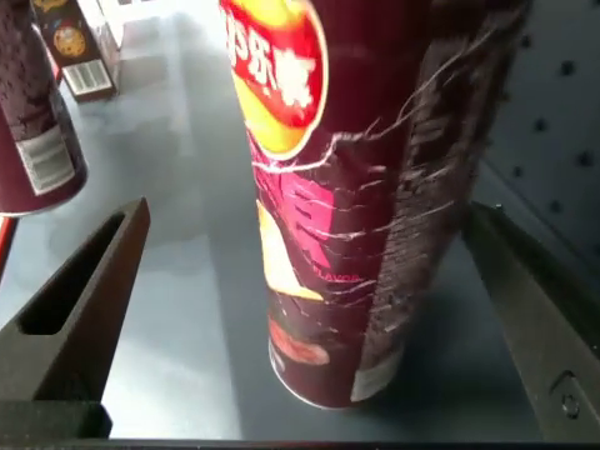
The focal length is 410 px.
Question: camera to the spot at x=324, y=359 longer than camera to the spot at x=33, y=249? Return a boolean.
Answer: False

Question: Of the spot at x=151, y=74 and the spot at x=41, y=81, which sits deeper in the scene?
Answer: The spot at x=151, y=74

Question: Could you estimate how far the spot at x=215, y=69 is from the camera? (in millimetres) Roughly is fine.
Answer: Approximately 424 millimetres

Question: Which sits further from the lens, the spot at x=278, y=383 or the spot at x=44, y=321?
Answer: The spot at x=278, y=383

